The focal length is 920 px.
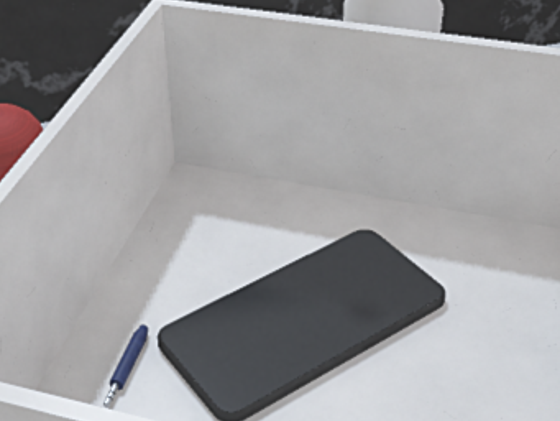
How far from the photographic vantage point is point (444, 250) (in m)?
0.550

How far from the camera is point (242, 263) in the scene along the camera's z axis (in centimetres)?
54.0

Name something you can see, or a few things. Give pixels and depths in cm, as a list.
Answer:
- plug (127, 362): 47.1 cm
- phone (298, 323): 49.3 cm

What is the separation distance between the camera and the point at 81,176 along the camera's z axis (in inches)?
18.70

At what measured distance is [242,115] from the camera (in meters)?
0.578

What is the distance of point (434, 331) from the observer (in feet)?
1.641
